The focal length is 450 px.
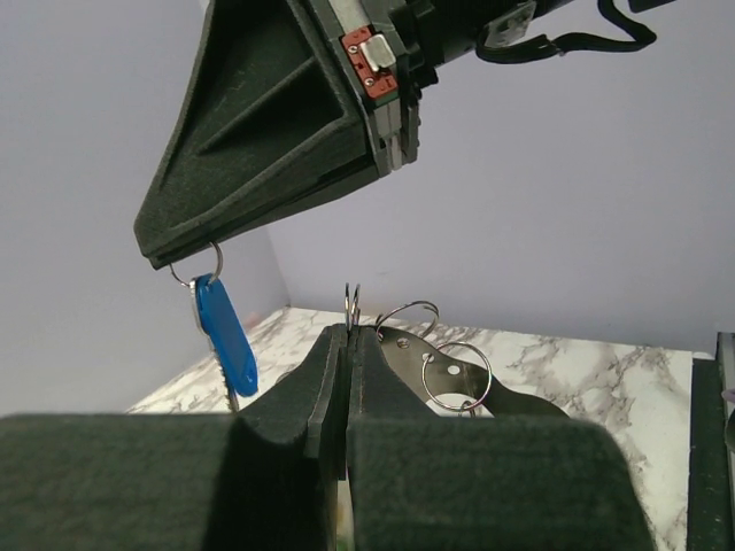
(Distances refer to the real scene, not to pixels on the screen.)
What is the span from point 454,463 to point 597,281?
2.134 ft

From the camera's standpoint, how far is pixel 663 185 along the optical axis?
1.707 feet

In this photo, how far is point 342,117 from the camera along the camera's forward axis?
0.12 metres

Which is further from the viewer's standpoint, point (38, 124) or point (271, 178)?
point (38, 124)

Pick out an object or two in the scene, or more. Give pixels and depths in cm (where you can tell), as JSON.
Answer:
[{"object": "keyring", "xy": [353, 305]}, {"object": "blue key", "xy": [226, 350], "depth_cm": 15.1}]

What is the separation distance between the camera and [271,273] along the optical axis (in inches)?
36.90

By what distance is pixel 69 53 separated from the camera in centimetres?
61.2

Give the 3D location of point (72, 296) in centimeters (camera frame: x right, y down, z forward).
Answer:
(-42.5, 2.2, 63.5)

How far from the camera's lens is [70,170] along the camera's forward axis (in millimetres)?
623

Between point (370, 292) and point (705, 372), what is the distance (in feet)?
1.69

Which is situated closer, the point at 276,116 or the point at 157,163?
the point at 276,116

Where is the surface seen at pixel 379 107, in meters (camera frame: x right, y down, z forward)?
(0.002, -0.045, 0.117)

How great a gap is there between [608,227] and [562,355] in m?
0.17

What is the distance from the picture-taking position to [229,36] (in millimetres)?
140

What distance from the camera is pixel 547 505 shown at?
1.19 inches

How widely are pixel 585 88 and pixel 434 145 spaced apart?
0.684 feet

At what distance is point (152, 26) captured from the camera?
70.1 centimetres

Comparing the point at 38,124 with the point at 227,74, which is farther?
the point at 38,124
